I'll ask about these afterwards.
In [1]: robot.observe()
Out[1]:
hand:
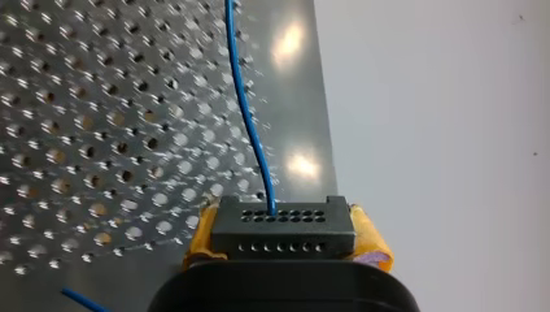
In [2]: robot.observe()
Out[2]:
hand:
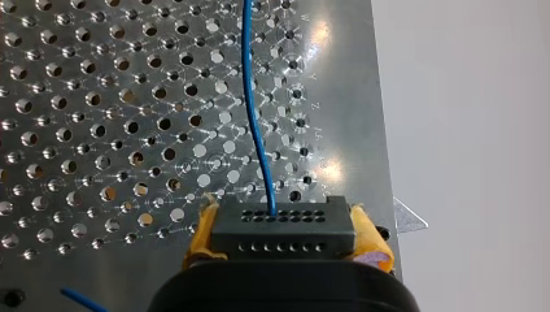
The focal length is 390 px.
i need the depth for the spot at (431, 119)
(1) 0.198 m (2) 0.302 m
(2)
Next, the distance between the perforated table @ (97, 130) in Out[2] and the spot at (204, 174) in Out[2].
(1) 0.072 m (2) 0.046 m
(1)
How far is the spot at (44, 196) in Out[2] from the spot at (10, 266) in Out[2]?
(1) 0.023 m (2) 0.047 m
(2)
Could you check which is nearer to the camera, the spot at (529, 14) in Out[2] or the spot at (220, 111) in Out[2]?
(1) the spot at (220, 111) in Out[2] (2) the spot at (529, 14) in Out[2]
(1)
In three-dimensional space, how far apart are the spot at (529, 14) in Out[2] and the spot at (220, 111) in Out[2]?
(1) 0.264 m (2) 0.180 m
(1)
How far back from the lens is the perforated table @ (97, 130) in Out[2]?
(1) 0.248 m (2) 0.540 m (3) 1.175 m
(1)
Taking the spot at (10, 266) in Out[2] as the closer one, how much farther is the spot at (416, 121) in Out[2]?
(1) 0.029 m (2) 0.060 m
(2)
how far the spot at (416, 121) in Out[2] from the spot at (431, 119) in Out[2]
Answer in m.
0.013 m
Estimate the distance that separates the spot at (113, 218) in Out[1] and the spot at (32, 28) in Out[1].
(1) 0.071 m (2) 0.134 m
(2)
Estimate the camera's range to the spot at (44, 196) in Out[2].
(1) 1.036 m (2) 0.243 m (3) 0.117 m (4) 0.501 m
(2)
